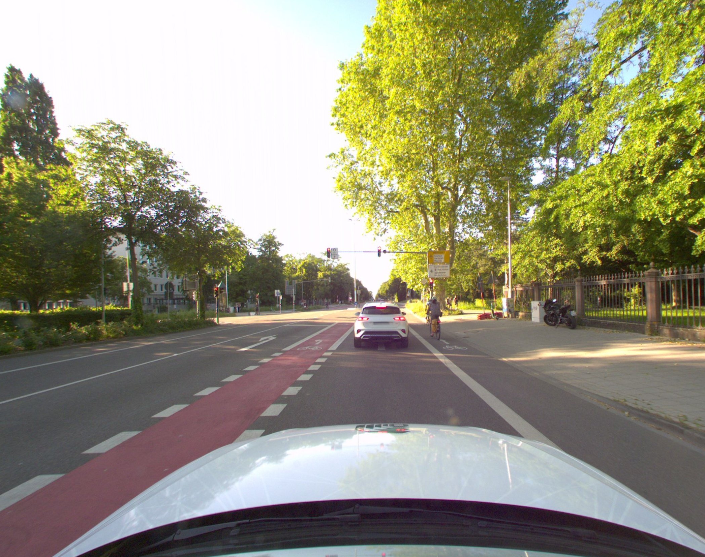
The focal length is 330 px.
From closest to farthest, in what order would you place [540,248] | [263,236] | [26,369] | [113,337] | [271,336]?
[26,369]
[271,336]
[113,337]
[540,248]
[263,236]

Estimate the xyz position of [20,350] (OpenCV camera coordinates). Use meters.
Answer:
(-12.77, 2.79, 13.55)

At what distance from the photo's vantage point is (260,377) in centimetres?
675

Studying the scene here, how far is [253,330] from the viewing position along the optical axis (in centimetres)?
1836

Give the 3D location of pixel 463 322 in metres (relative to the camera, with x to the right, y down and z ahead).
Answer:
(6.78, 2.65, 19.11)

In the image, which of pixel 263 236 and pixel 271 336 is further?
pixel 263 236

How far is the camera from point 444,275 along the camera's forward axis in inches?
1027

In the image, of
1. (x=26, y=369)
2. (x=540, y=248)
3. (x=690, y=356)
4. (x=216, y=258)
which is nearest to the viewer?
(x=690, y=356)

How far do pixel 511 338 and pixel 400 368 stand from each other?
20.2 feet

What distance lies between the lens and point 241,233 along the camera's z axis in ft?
89.3

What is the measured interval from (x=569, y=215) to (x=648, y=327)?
497 cm

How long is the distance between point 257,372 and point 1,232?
22068mm

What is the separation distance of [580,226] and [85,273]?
28484 mm

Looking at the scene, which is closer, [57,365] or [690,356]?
[690,356]

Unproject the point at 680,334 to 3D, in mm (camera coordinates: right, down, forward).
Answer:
(9147, 1522, 8319)

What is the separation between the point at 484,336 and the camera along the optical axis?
41.8 ft

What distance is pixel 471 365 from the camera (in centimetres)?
742

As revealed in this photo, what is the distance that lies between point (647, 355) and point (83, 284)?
99.9 feet

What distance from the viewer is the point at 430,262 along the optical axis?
26.1 meters

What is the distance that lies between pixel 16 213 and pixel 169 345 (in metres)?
16.1

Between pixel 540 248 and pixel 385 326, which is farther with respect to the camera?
pixel 540 248

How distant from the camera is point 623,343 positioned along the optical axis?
8.34 meters

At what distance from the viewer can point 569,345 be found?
891cm
